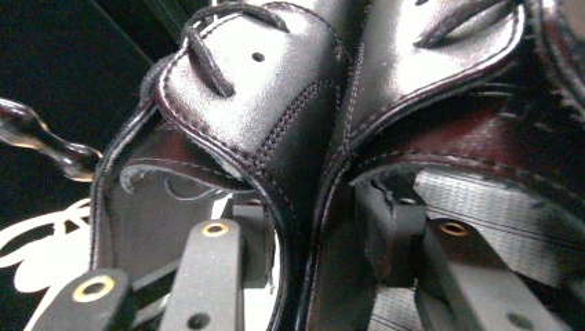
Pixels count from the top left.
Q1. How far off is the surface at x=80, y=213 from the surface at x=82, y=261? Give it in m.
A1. Around 0.06 m

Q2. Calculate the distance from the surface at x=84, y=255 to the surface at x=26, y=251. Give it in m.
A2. Around 0.05 m

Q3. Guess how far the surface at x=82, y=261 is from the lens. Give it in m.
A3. Around 0.32 m

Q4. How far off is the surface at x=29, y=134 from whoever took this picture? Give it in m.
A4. Around 0.12 m

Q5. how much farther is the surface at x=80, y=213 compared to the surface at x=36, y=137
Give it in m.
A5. Around 0.22 m

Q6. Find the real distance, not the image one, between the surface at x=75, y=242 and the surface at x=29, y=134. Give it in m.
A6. Around 0.27 m

